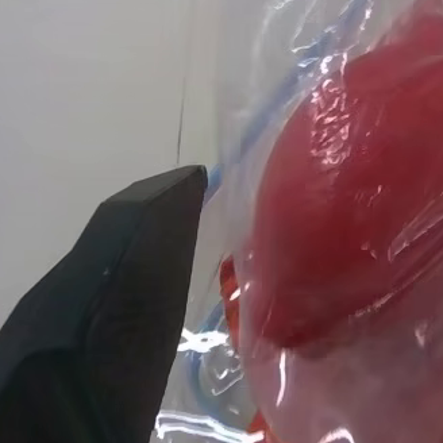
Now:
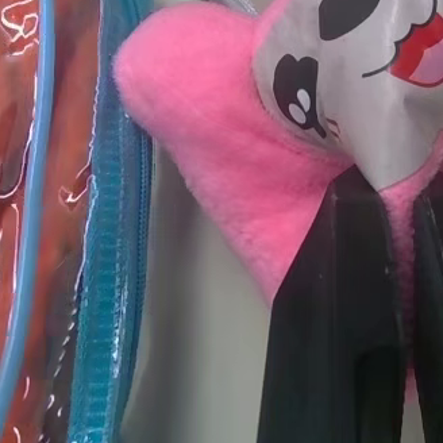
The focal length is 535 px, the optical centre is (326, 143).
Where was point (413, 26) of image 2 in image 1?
out of view
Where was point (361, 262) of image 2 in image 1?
on the gripper
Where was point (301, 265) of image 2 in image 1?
on the gripper
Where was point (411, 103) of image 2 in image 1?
out of view
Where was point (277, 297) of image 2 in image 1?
on the gripper
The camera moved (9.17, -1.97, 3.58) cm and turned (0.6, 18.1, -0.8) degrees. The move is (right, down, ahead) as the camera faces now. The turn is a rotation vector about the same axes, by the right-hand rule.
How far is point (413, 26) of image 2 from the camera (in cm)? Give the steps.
Same point in image 1: out of view, so can't triangulate
Depth ≈ 7.8 cm
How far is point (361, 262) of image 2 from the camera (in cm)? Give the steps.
Same point in image 1: it moves with the camera, so can't triangulate
Depth ≈ 6.6 cm
